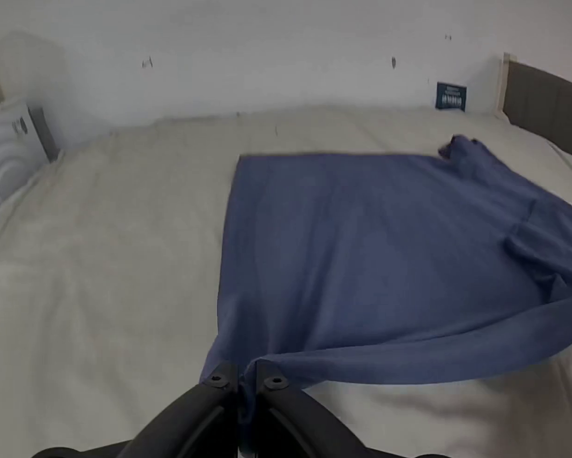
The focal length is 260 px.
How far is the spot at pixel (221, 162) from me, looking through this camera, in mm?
513 millimetres.
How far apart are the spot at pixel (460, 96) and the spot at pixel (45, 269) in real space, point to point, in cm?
152.3 centimetres.
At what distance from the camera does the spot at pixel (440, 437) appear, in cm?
13.9 centimetres.
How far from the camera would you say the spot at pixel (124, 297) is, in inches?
9.9 inches.
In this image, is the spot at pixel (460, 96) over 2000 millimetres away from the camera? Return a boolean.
False
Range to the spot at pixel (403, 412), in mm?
161 millimetres.
